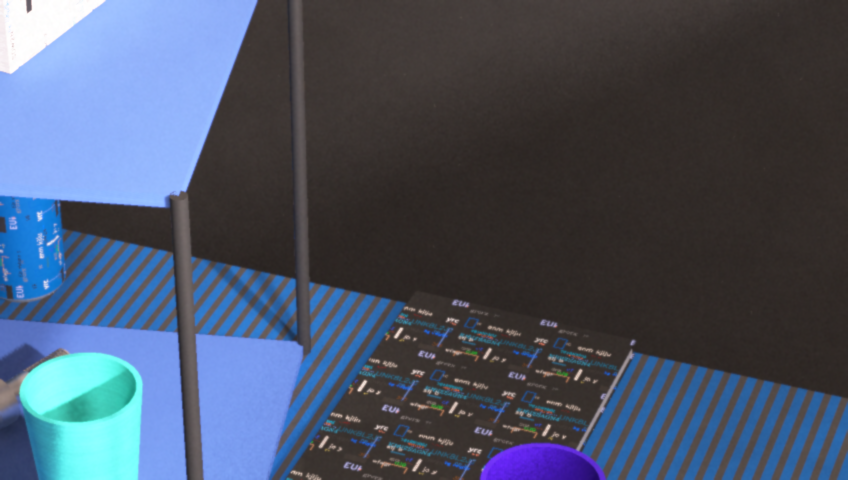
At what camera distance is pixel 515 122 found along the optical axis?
1934 millimetres

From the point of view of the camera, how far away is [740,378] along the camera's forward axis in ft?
5.220

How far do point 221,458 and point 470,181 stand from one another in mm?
520

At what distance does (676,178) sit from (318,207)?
0.302 metres

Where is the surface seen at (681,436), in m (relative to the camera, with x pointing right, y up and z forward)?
(0.154, -0.118, 1.543)

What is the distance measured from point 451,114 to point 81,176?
780 mm

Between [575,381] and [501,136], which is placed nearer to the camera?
[575,381]

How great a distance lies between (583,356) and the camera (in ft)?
5.218

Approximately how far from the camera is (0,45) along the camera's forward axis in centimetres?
126.5

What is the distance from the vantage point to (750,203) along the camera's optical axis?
189.9 cm

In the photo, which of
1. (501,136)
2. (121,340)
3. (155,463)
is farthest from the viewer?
(501,136)

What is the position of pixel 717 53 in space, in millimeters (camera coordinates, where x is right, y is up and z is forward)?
(210, 133, 1842)

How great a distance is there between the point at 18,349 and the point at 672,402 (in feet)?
1.331

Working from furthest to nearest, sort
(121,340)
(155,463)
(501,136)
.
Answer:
(501,136) > (121,340) > (155,463)

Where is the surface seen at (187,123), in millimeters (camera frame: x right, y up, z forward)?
(-113, 56, 1234)

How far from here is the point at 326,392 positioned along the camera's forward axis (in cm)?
157.8

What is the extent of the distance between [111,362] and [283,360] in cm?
19.1

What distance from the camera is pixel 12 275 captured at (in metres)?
1.640

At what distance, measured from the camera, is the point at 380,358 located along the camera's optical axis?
158.8cm

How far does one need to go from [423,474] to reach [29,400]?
237 mm

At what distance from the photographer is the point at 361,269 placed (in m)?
2.061

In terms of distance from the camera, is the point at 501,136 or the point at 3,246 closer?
the point at 3,246

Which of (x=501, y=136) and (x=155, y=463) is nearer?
(x=155, y=463)
